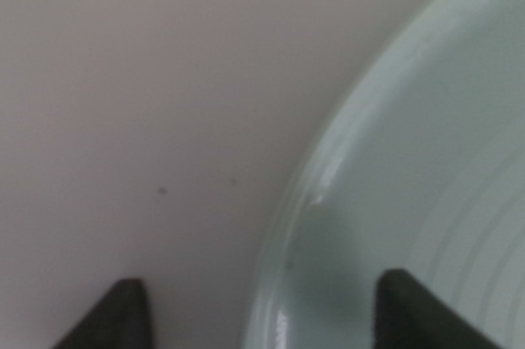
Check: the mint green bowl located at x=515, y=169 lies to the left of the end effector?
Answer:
no
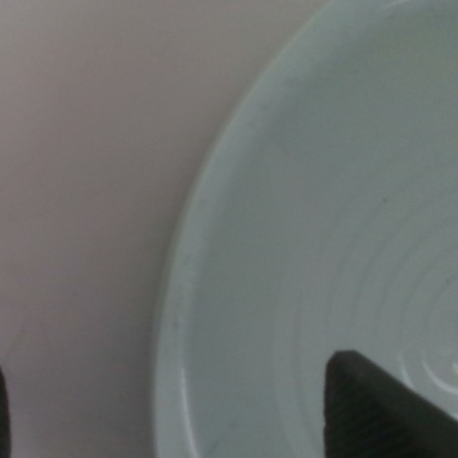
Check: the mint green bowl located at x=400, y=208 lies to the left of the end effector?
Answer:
no
